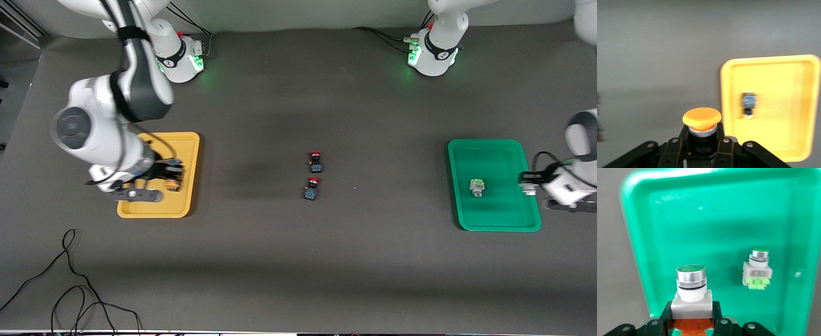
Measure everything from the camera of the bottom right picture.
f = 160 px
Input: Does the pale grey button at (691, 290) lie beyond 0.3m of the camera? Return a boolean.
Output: False
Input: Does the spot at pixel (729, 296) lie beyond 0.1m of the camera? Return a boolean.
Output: True
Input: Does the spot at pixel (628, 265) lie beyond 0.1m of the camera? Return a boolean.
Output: True
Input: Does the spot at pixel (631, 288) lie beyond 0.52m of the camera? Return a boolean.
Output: False
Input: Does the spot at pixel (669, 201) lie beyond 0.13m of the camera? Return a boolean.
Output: True
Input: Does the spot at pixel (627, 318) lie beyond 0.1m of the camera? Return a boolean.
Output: True
